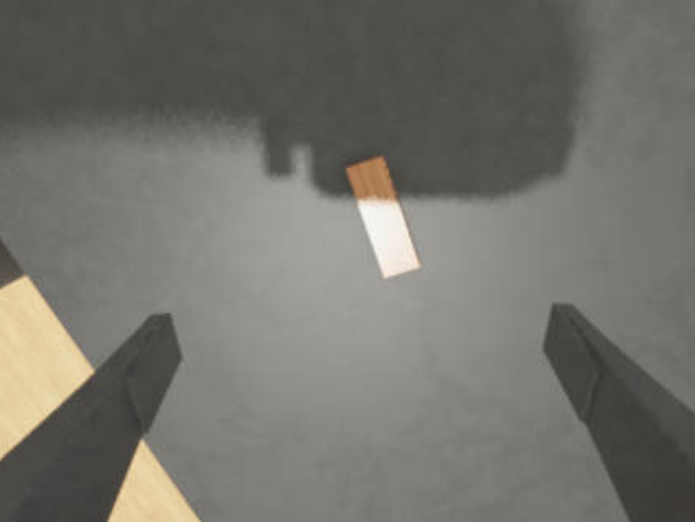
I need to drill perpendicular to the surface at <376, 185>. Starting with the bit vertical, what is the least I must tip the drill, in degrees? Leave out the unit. 0
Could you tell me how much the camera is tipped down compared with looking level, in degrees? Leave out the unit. 69
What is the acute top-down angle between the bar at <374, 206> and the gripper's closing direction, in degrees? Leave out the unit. 72
